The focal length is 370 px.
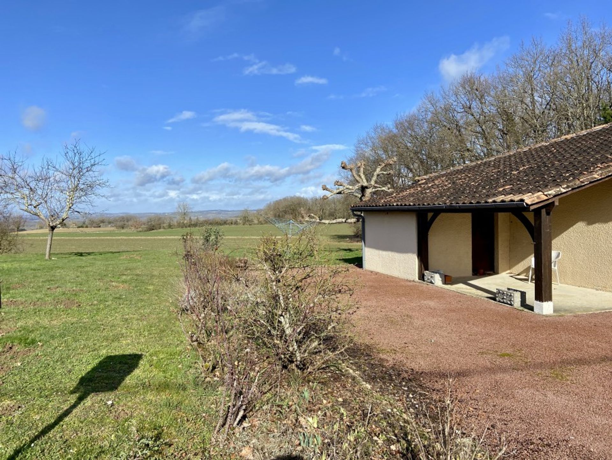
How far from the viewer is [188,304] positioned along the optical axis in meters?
5.45

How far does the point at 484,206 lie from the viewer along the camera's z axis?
7.95 m

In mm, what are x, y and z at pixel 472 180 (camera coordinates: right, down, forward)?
(4892, -1458, 10867)

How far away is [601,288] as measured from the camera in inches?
342

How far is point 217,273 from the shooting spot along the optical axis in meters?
4.86

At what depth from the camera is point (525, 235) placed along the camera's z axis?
11.2m

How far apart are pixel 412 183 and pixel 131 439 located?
547 inches

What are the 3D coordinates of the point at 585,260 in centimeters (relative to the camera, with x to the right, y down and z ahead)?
(681, 75, 904)

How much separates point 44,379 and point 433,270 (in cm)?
1022

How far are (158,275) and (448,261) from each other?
32.5 feet

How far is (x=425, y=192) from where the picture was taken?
11.7m

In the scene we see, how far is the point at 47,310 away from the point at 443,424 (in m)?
7.82

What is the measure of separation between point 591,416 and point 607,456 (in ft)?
2.34

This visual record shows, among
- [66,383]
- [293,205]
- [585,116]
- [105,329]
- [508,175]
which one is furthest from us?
[293,205]

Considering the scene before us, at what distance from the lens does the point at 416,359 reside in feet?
16.5

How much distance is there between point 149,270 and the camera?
46.6ft

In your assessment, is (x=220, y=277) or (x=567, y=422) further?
(x=220, y=277)

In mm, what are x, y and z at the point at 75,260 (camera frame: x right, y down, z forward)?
(-10359, 1376, 16672)

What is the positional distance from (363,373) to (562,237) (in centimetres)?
802

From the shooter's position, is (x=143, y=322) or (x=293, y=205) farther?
(x=293, y=205)

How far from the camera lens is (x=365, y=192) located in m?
21.8

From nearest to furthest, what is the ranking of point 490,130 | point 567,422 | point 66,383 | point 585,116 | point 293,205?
point 567,422
point 66,383
point 585,116
point 490,130
point 293,205

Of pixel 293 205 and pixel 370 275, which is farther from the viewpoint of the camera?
pixel 293 205
